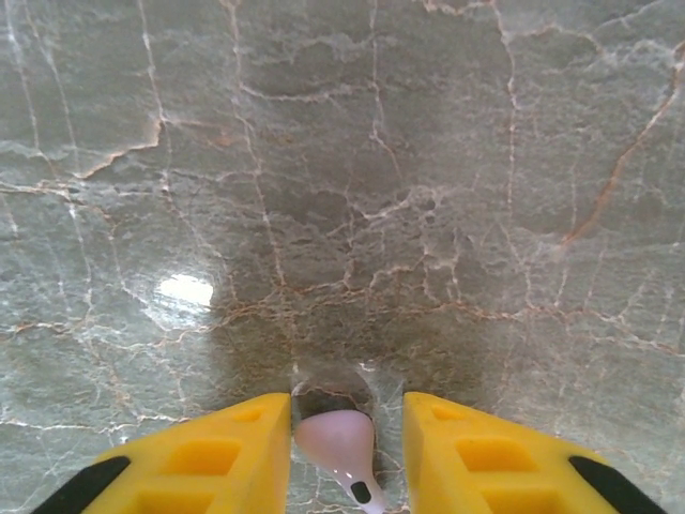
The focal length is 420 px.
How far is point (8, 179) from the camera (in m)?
0.075
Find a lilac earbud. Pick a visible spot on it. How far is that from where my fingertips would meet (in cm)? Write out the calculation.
Where the fingertips would meet: at (348, 410), depth: about 9.3 cm
Lilac earbud: at (336, 438), depth: about 8.6 cm
Ahead = object depth - fingertip depth = 8.6 - 9.3 = -0.7 cm
Right of the fingertips: about -0.2 cm
Down from the fingertips: about 0.3 cm
Straight-line distance = sqrt(ahead^2 + right^2 + down^2) = sqrt((-0.7)^2 + (-0.2)^2 + 0.3^2) = 0.8 cm
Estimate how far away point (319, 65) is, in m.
0.068
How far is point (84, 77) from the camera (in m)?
0.069
